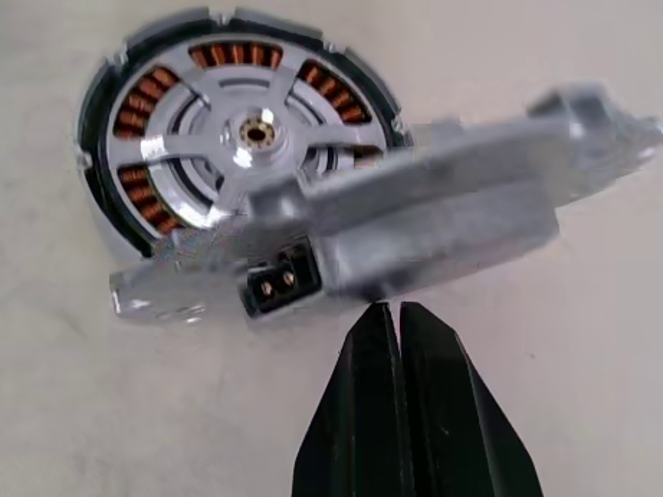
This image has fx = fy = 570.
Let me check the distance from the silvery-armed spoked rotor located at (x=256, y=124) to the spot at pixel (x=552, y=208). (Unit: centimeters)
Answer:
Around 9.2 centimetres.
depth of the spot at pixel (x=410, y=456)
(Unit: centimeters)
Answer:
Around 6.7 centimetres.
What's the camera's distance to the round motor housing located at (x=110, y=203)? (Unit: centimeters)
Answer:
Around 14.6 centimetres.
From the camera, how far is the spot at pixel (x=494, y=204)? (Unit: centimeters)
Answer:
Around 9.2 centimetres.
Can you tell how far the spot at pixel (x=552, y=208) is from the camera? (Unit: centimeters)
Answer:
Around 9.6 centimetres.
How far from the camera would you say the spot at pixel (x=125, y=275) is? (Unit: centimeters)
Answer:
Around 9.6 centimetres.
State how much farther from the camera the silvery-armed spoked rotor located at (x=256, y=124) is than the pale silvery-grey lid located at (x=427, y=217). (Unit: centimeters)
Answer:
Around 7.0 centimetres.
